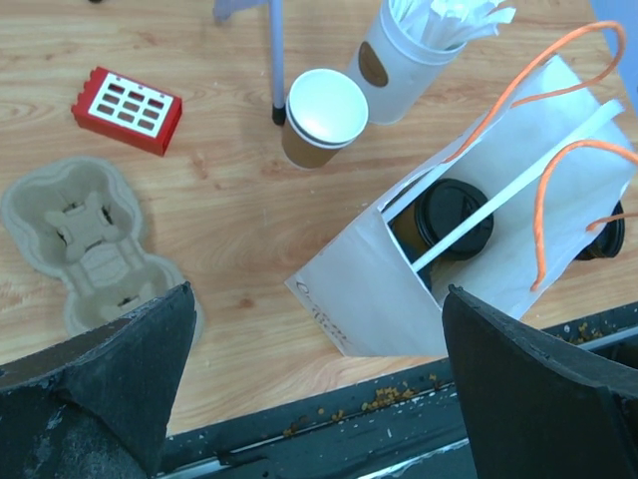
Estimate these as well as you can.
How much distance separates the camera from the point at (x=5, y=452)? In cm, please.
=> 5.9cm.
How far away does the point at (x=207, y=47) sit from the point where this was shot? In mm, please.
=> 558mm.
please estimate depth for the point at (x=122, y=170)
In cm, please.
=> 48.4cm.
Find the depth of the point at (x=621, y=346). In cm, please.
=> 59.3cm.
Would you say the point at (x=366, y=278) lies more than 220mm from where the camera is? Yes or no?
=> Yes.
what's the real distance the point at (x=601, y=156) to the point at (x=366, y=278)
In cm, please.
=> 21.7cm.
